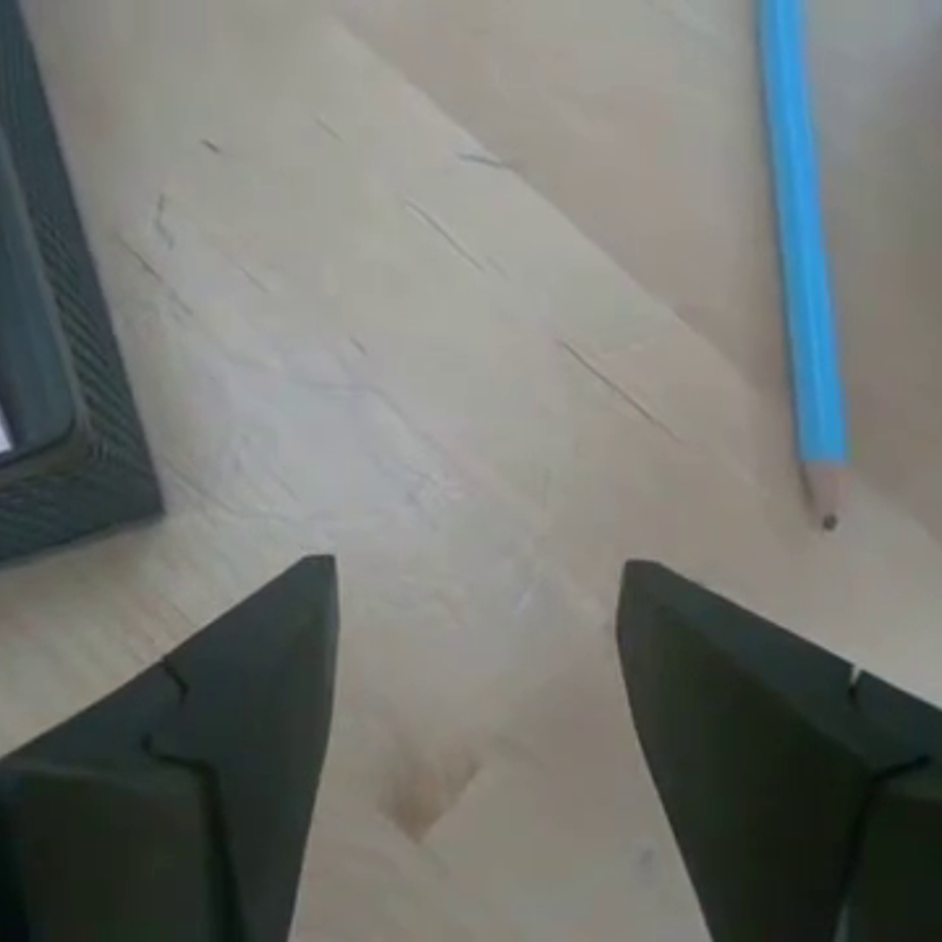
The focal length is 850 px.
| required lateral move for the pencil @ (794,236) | right |
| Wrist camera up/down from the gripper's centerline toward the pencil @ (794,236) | up |
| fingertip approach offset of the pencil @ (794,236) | 7 cm |
